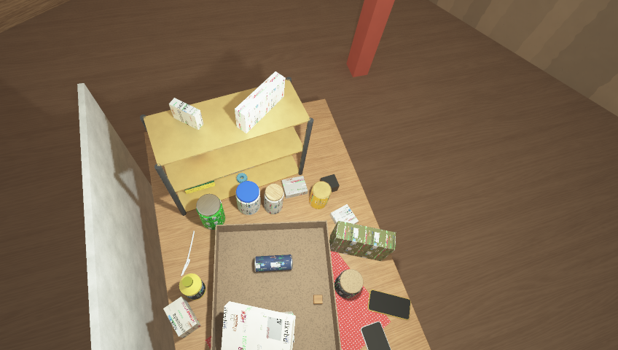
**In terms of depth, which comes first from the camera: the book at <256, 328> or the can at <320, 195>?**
the book

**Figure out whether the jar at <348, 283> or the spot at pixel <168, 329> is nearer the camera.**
the jar at <348, 283>

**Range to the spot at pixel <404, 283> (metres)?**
1.92 m

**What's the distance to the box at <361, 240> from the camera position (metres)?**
1.18 m

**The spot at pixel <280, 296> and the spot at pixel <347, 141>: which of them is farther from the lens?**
the spot at pixel <347, 141>

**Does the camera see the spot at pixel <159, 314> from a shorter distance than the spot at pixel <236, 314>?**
no

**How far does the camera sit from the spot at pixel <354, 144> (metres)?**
2.30 m

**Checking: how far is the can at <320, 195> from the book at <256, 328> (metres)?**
0.50 m

